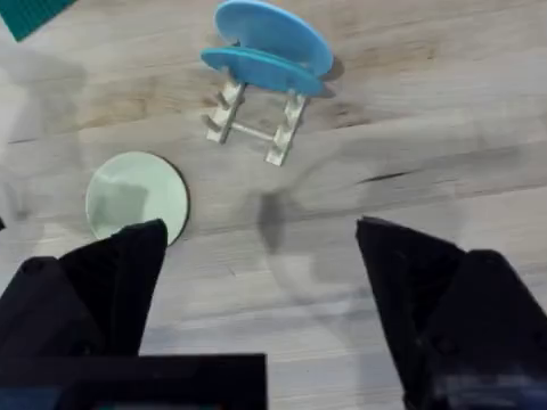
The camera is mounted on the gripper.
Input: the depth at the yellow-green plate at (136,196), in mm?
Output: 452
Input: depth from camera for the rack at (256,114)
Answer in mm.
Output: 445
Input: distance camera the spot at pixel (288,234)
Answer in mm.
Output: 444
